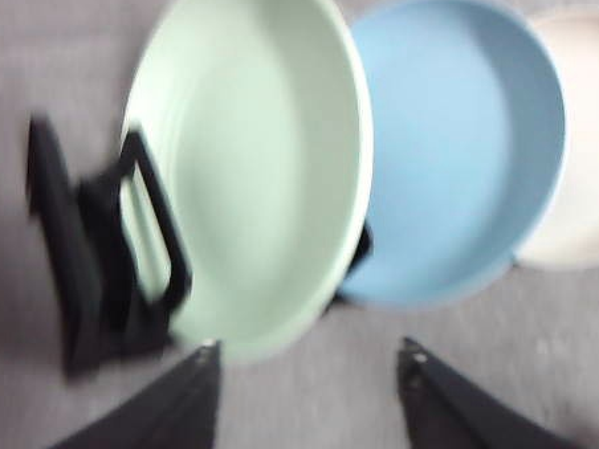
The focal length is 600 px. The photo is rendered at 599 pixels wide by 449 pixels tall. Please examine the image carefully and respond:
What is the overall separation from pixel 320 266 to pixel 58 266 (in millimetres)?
128

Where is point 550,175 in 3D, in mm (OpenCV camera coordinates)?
(138, -27, 329)

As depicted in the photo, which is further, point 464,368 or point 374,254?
point 464,368

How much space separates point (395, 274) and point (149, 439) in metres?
0.311

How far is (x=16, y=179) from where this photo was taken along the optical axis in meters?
0.394

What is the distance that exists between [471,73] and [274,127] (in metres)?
0.142

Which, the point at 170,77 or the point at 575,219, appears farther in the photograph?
the point at 575,219

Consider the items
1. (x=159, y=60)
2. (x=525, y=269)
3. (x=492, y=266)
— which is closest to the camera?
(x=492, y=266)

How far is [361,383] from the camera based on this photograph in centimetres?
39.8

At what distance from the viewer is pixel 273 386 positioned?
1.229 ft

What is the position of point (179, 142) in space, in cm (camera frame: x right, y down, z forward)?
(-7.4, -5.1, 37.6)

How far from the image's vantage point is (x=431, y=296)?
36.0 centimetres

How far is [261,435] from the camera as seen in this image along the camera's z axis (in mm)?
354

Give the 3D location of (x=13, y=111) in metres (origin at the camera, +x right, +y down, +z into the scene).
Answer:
(-0.196, -0.077, 0.422)

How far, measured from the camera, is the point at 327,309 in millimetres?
425

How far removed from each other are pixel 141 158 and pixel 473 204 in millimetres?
200

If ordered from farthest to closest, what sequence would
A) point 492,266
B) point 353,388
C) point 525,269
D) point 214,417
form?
point 525,269 > point 353,388 > point 492,266 > point 214,417

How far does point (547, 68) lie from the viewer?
0.336 meters

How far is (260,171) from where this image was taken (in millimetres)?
331

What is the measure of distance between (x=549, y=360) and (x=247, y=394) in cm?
25.2

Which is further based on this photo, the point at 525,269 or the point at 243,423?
the point at 525,269

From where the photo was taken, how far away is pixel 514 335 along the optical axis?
0.473 m

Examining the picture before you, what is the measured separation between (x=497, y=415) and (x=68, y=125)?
0.403m
